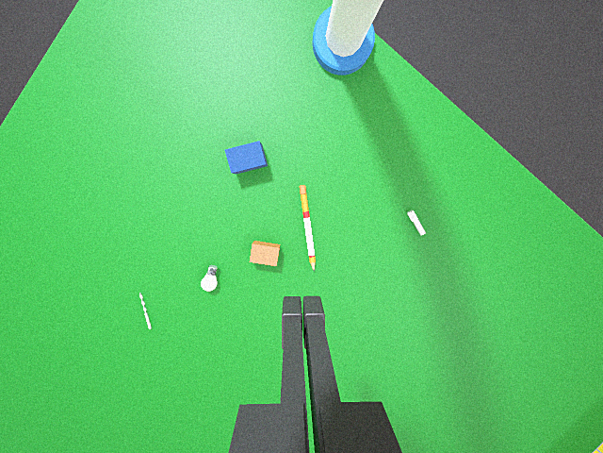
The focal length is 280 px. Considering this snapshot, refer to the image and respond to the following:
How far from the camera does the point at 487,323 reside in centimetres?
49.3

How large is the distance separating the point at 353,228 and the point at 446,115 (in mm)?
230

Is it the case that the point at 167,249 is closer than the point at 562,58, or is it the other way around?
the point at 167,249

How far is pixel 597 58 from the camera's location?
114.7cm

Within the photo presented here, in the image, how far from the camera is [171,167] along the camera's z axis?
440mm

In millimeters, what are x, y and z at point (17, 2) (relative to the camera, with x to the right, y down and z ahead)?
(-1080, -851, 1059)

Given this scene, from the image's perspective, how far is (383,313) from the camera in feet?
1.591

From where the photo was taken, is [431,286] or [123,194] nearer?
[123,194]

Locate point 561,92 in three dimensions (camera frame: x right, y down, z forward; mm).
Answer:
(1084, -557, 1163)

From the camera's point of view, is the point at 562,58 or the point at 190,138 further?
the point at 562,58

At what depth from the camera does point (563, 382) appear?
514 mm

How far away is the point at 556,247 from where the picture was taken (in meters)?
0.477

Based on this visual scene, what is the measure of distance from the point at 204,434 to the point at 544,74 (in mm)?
1678

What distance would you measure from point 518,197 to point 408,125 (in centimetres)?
22.3

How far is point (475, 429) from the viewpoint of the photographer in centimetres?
52.3

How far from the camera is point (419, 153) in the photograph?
44.7 centimetres

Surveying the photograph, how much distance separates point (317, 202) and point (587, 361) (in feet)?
1.894
